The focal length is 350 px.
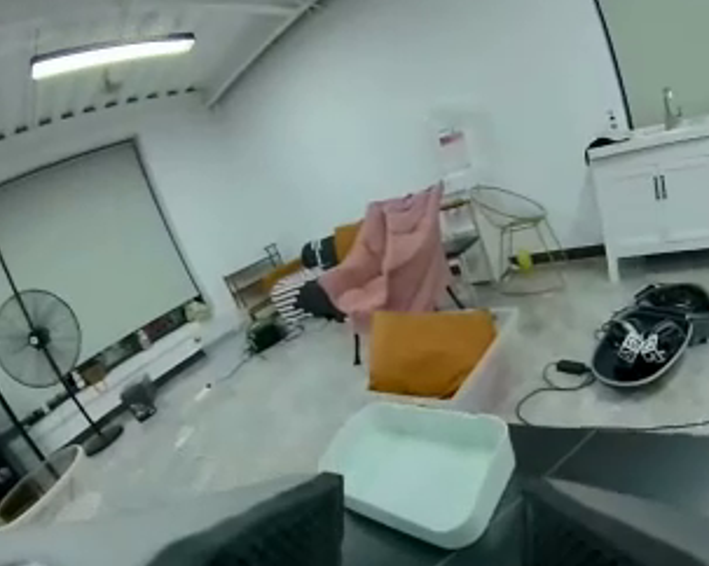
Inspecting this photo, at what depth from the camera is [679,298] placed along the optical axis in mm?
1193

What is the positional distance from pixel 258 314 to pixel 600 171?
3.545 metres

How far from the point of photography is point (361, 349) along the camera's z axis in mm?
2364

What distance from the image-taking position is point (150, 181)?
3910mm

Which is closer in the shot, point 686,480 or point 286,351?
point 686,480

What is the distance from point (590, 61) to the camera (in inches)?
68.38

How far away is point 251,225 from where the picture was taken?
15.095 feet

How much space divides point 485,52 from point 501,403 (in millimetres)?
2339

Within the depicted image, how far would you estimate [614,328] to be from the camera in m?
1.147

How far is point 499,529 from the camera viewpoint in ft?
0.515

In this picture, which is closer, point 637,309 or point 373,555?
point 373,555

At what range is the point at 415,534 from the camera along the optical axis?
17.3 centimetres

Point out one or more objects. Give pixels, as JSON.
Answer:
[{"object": "shallow plastic tray", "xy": [427, 473]}]

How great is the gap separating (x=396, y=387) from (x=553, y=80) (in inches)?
86.38

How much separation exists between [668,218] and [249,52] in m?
3.984

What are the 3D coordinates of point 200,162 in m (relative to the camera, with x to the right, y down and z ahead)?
(-1.893, -1.444, 4.197)

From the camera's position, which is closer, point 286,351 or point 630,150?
point 630,150

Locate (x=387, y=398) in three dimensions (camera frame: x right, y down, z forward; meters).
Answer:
(0.108, 0.413, 1.218)
